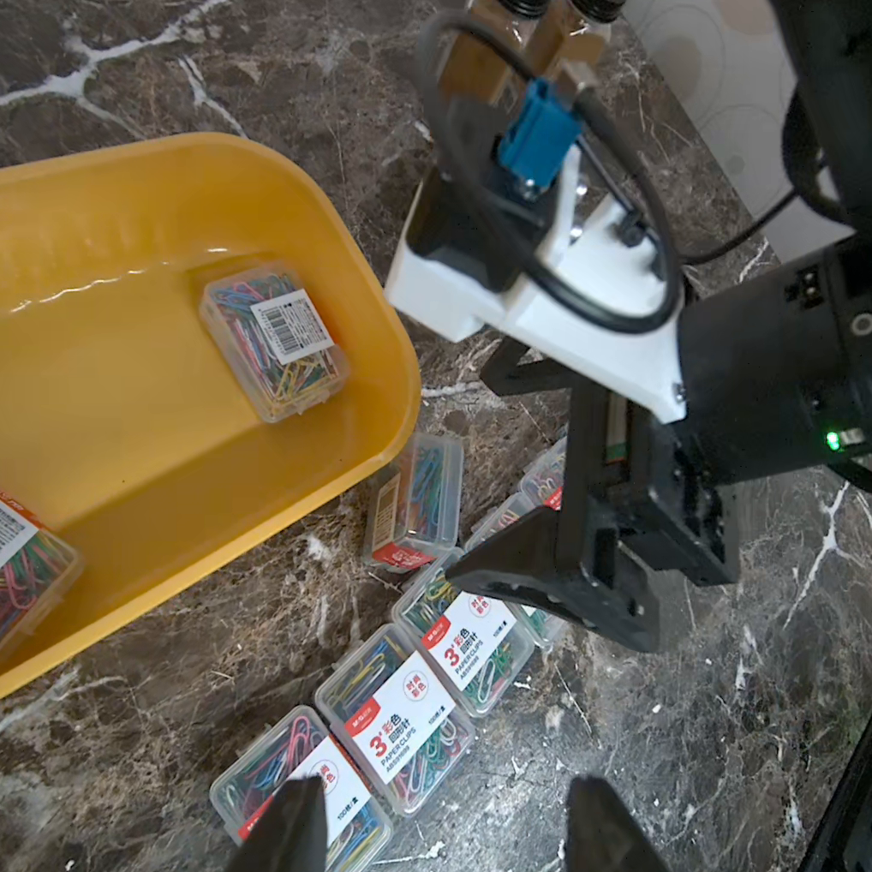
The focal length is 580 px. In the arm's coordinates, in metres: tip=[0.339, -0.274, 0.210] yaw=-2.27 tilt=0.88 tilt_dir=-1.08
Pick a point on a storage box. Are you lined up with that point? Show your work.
Storage box: at (92, 430)
Going straight down, the gripper lands at: (272, 734)
Gap right in the picture ~ -0.090 m
Gap up in the picture ~ 0.123 m
Picture right, in the arm's axes = (cos(yaw), sin(yaw)) = (cos(-2.27), sin(-2.27)) = (-0.644, -0.765)
Picture up, in the arm's axes = (-sin(yaw), cos(yaw)) = (0.765, -0.644)
Move = gap right * picture right + gap up * picture up = -0.090 * (-0.644, -0.765) + 0.123 * (0.765, -0.644) = (0.152, -0.010) m
Goal = tip + move = (0.339, -0.274) + (0.152, -0.010) = (0.491, -0.284) m
Length of the move = sqrt(0.152**2 + (-0.010)**2) = 0.152 m
Lined up (within 0.02 m)? 0.152 >= 0.02, so no
